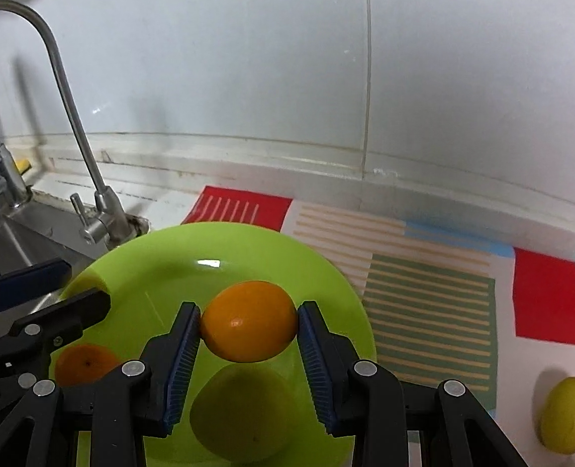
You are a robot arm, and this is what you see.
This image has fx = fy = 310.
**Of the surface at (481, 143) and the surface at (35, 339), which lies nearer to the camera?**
The surface at (35, 339).

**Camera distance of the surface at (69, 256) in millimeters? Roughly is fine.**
Approximately 277 mm.

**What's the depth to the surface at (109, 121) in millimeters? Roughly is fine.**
Approximately 318 mm.

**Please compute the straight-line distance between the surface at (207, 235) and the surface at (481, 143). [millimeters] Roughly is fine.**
Approximately 233 mm.

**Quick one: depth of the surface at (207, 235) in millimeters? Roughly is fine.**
Approximately 237 mm.

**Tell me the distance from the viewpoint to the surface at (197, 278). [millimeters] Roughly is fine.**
Approximately 219 mm.

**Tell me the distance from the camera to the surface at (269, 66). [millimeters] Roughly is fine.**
Approximately 225 mm.

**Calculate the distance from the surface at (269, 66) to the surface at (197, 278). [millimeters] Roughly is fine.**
Approximately 177 mm.

